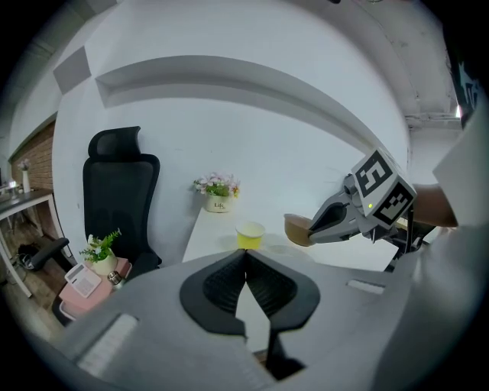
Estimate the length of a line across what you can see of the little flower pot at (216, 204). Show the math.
True size ~ 12.5 cm
Edge pixels: (205, 202), (231, 205)
Size in pixels = sqrt((231 - 205)**2 + (205 - 202)**2) = 26 px
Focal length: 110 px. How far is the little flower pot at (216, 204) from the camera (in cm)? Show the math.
Distance from the camera = focal length * true size / size in pixels = 110 * 12.5 / 26 = 52.9 cm
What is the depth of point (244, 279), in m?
0.098
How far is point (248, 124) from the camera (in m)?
0.570
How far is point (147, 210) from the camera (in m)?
0.435
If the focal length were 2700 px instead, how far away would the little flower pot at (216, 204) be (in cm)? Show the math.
Distance from the camera = focal length * true size / size in pixels = 2700 * 12.5 / 26 = 1298.1 cm
